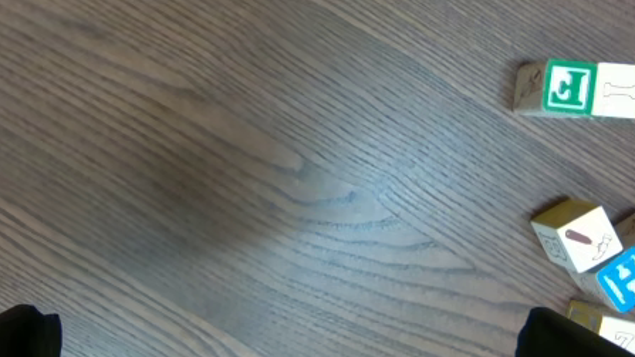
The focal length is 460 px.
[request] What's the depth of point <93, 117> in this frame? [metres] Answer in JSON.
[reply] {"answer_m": 0.277}
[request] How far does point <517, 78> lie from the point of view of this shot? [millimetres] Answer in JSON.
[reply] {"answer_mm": 308}
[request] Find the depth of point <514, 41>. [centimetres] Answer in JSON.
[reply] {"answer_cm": 30.6}
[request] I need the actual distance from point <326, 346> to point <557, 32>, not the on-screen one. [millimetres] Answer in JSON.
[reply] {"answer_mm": 253}
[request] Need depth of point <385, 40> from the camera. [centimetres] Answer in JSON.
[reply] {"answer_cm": 29.6}
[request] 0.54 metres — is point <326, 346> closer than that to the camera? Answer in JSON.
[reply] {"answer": true}
